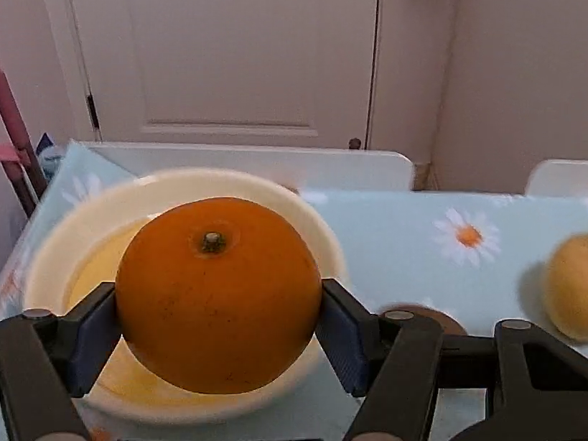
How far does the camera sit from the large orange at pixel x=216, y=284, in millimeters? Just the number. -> 122
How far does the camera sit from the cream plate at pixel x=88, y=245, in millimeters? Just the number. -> 370
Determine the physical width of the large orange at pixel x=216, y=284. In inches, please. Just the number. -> 2.0
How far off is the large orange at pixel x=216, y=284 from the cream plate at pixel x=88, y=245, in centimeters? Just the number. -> 26.5
